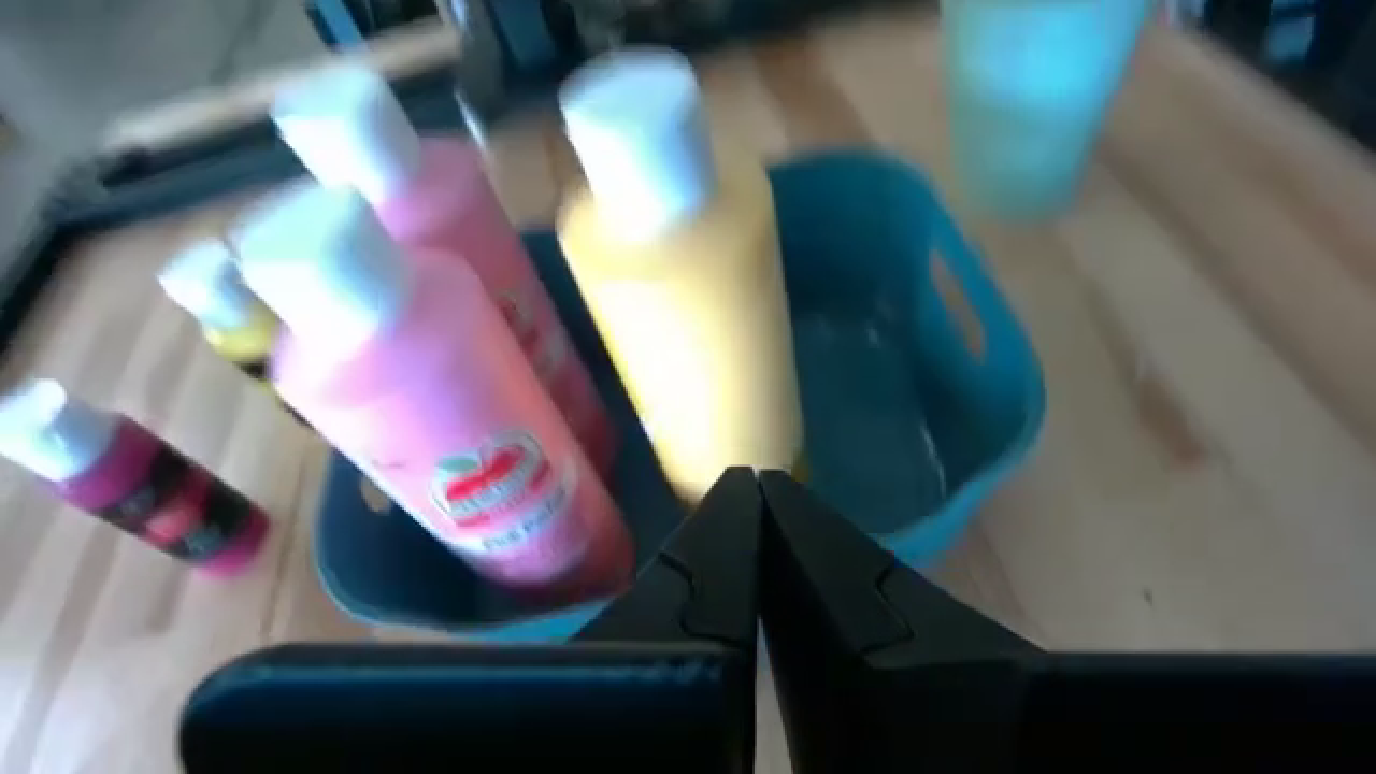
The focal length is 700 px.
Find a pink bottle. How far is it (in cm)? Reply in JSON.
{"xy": [403, 373], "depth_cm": 14.2}
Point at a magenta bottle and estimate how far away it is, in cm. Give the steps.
Position in the image: (117, 471)
Edges: (105, 521), (150, 433)
Size in pixels = sqrt((150 - 105)^2 + (521 - 433)^2) = 99 px
Physical size ≈ 3.4 cm
Depth = focal length * physical size / size in pixels = 700 * 3.4 / 99 = 24.0 cm
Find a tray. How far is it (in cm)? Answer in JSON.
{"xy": [919, 373], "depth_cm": 26.4}
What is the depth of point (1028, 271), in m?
0.30
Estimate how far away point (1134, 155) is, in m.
0.33
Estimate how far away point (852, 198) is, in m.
0.26
